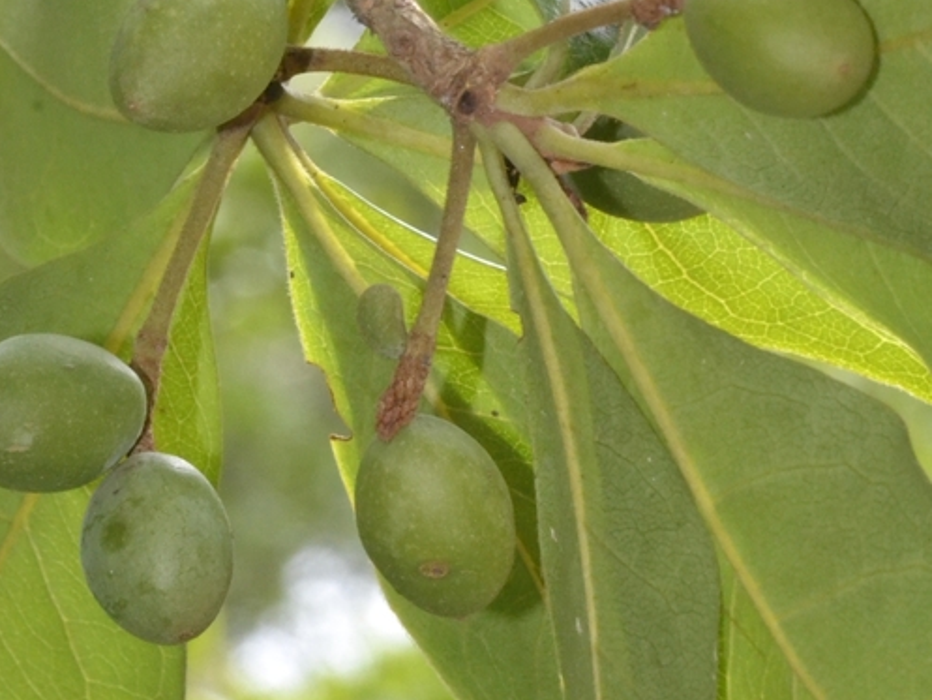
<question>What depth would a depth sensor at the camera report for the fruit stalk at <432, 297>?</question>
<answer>It's 12.3 in away.</answer>
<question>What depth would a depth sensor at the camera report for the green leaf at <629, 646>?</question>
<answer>It's 12.4 in away.</answer>
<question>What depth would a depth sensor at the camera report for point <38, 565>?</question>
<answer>It's 14.9 in away.</answer>
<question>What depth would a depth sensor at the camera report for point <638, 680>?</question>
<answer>It's 12.3 in away.</answer>
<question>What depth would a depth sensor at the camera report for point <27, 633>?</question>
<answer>It's 15.0 in away.</answer>
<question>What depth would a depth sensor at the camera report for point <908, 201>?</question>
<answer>It's 11.6 in away.</answer>
